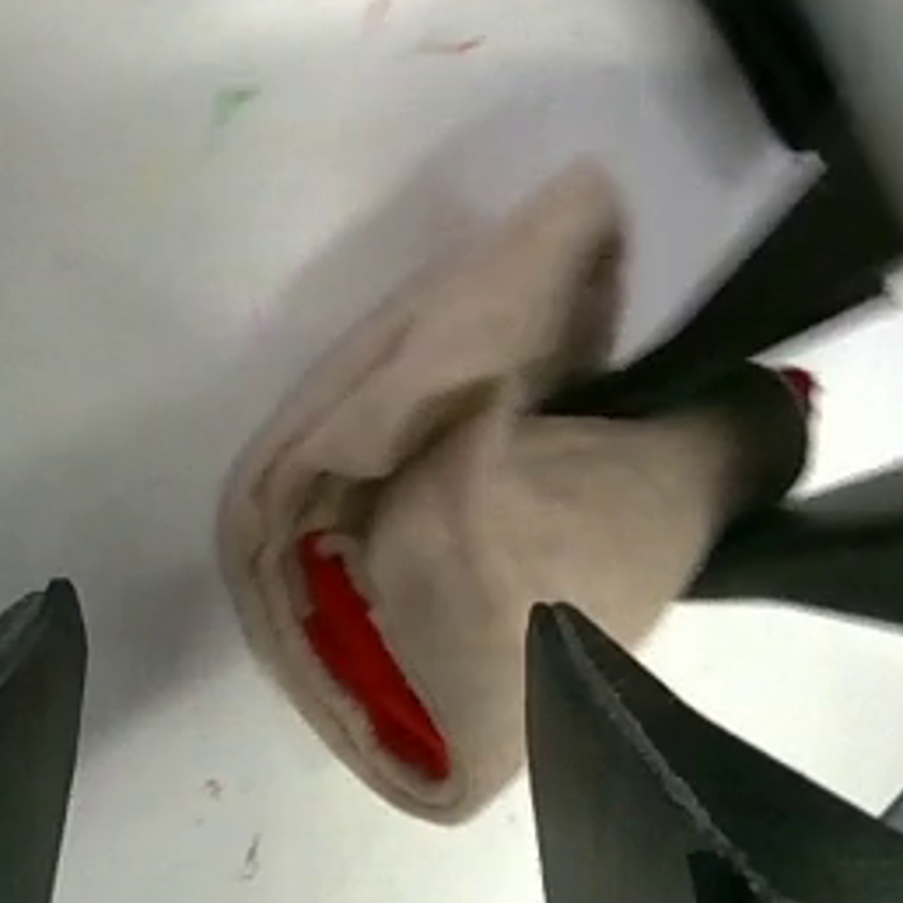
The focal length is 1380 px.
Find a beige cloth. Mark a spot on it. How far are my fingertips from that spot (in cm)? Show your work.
Where the fingertips would meet: pixel (300, 627), depth: about 14.9 cm
Beige cloth: pixel (474, 509), depth: about 17.3 cm
Ahead = object depth - fingertip depth = 17.3 - 14.9 = 2.4 cm
Right of the fingertips: about 2.1 cm
Down from the fingertips: about -1.2 cm
Straight-line distance = sqrt(ahead^2 + right^2 + down^2) = sqrt(2.4^2 + 2.1^2 + (-1.2)^2) = 3.4 cm
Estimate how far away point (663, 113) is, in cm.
24.6
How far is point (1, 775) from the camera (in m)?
0.12
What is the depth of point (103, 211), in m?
0.17
